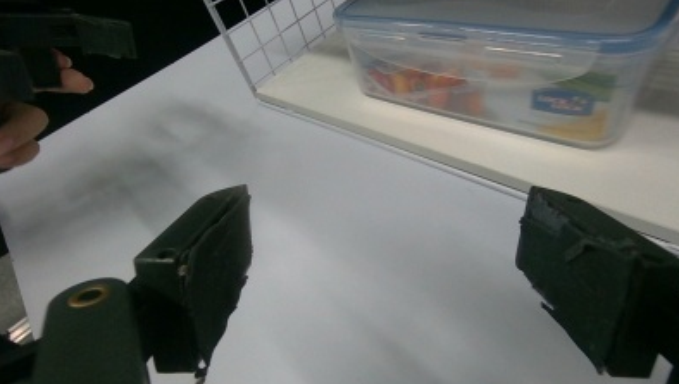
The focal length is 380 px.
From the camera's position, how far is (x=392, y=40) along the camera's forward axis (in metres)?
0.23

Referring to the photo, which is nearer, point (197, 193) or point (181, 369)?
point (181, 369)

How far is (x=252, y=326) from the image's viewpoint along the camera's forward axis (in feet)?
0.67

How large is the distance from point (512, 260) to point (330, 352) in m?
0.10

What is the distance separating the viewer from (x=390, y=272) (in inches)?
8.01

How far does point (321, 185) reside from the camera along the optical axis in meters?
0.27

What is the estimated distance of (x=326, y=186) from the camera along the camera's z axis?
0.868 ft

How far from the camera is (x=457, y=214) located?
0.715ft

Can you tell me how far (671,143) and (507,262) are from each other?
0.11m

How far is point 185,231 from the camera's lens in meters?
0.07

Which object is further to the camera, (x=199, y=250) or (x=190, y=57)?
(x=190, y=57)

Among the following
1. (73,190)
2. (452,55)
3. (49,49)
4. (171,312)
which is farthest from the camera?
(73,190)

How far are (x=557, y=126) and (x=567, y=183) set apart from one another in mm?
34

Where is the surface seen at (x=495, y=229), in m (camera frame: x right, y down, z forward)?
(0.086, 0.021, 0.203)

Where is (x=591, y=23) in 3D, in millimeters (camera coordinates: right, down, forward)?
(114, -76, 165)

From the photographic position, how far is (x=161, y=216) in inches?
11.51

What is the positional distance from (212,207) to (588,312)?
80 mm

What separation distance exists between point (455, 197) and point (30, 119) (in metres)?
0.31

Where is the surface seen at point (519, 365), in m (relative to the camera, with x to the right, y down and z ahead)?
(0.076, 0.073, 0.155)

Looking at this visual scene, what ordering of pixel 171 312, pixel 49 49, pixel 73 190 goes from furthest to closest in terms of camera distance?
pixel 73 190
pixel 49 49
pixel 171 312

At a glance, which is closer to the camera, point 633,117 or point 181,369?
point 181,369

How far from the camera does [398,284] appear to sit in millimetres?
197

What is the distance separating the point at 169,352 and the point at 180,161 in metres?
0.30
